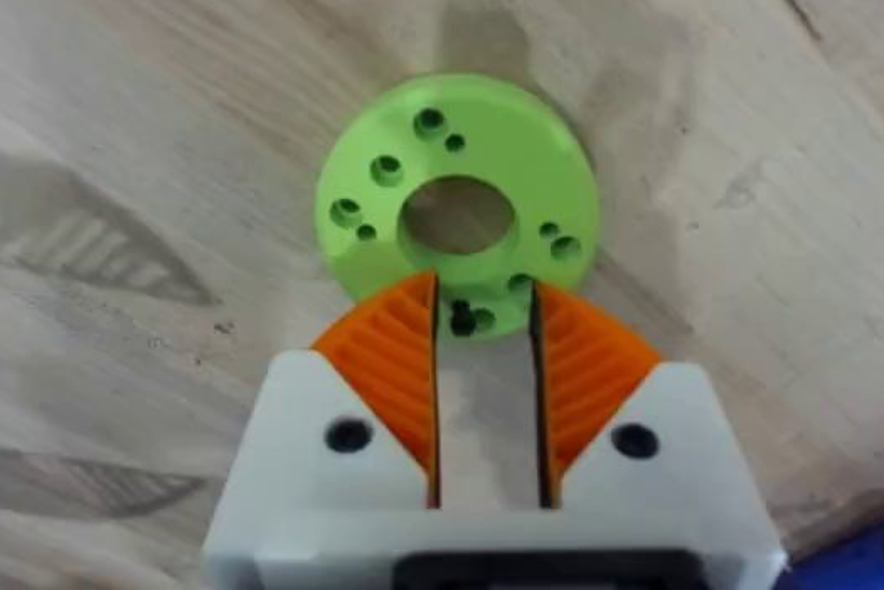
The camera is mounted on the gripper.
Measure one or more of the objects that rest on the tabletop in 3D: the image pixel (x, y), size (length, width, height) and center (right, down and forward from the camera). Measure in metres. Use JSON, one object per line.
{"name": "green plastic disc", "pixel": [421, 130], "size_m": [0.084, 0.079, 0.023], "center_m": [0.006, -0.029, 0.194]}

